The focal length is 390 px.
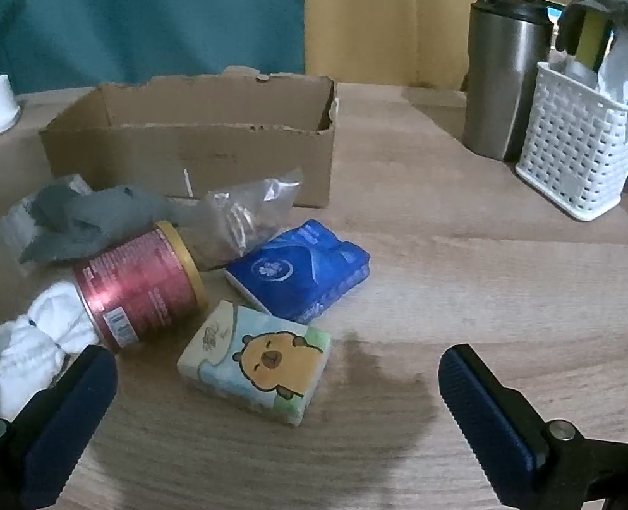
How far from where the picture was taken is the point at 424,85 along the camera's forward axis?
1.751 feet

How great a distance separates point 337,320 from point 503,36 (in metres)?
0.289

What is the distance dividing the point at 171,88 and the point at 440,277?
1.012ft

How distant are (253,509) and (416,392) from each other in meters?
0.099

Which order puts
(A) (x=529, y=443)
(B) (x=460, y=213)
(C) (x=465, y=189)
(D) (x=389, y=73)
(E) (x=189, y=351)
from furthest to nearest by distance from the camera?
1. (D) (x=389, y=73)
2. (C) (x=465, y=189)
3. (B) (x=460, y=213)
4. (E) (x=189, y=351)
5. (A) (x=529, y=443)

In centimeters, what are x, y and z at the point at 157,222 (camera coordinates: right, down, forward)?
(-9.6, -1.9, 22.3)

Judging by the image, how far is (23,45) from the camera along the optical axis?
1.479ft

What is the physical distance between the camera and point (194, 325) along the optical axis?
215 millimetres

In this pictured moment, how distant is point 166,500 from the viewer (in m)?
0.141

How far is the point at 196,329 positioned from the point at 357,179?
191 mm

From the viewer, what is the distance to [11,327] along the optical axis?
6.82 inches

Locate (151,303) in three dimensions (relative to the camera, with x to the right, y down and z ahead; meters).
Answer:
(-0.081, 0.025, 0.181)

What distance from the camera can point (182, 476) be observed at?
0.151 meters

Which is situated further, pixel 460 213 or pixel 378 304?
pixel 460 213

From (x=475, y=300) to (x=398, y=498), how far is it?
134 millimetres

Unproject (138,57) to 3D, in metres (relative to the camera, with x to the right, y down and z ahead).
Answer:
(-0.269, -0.306, 0.501)

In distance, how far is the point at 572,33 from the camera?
0.257 metres

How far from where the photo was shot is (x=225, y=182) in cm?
28.6

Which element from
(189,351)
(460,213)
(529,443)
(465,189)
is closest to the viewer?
(529,443)

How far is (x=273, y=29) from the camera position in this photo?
47.8 centimetres

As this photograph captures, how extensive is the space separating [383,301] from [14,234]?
0.894 feet

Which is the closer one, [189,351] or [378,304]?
[189,351]

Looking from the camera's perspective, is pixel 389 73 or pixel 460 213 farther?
pixel 389 73
